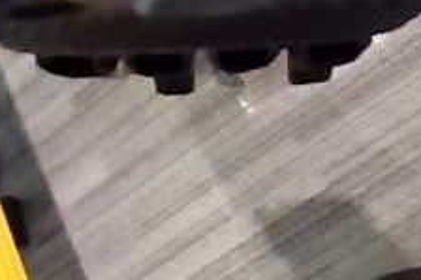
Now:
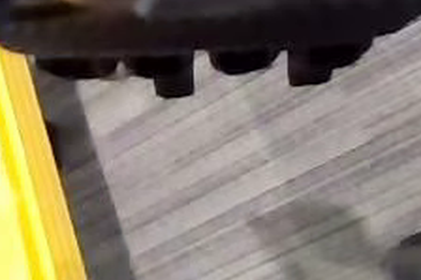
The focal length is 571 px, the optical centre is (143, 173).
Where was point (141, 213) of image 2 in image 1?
out of view
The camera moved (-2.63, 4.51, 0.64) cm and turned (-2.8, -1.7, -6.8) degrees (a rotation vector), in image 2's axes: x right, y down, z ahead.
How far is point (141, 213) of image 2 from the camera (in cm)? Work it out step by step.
In image 1: out of view, so can't triangulate
Depth ≈ 69.3 cm
